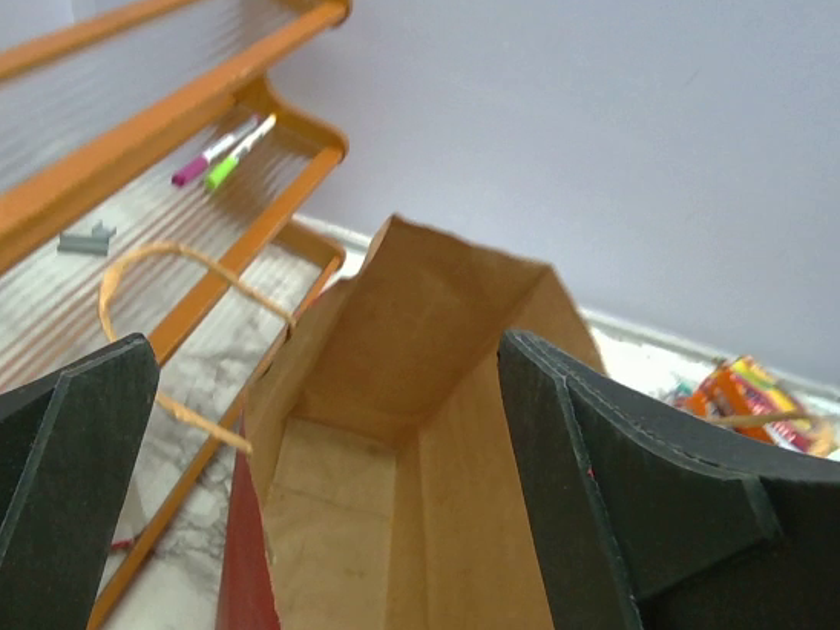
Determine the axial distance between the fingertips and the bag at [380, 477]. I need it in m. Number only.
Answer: 0.12
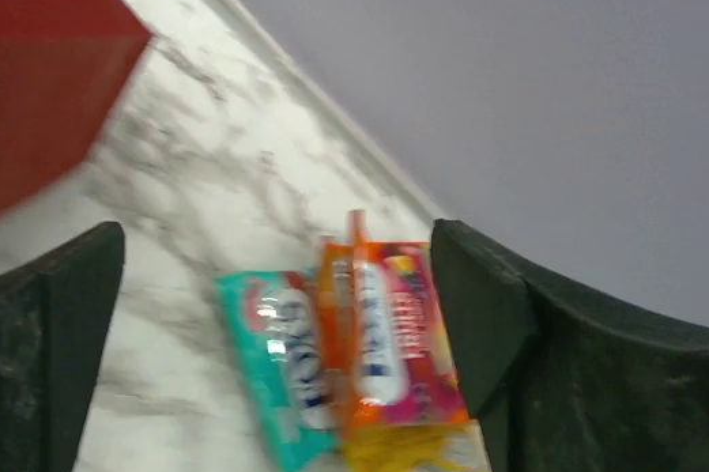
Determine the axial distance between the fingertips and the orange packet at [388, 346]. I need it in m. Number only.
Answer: 0.04
